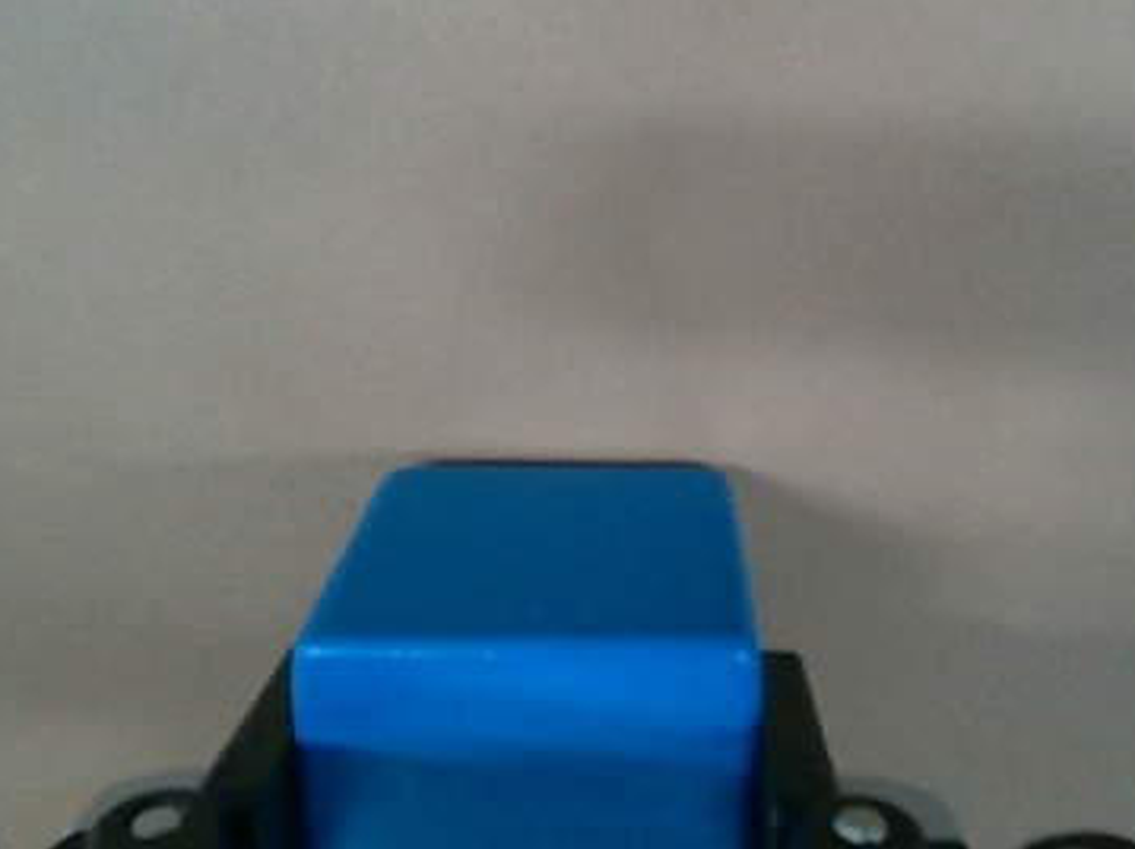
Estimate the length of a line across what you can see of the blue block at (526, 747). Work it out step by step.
True span: about 4.5 cm
Opposite edges: (299, 747), (752, 747)
Span in pixels = 752 - 299 = 453 px
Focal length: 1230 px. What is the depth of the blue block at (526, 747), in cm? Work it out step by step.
Depth = focal length * true span / span in pixels = 1230 * 4.5 / 453 = 12.2 cm
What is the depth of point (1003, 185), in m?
0.151
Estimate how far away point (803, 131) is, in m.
0.151
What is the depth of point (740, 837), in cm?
12.4
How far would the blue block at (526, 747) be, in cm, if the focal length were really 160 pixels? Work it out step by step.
Depth = focal length * true span / span in pixels = 160 * 4.5 / 453 = 1.6 cm
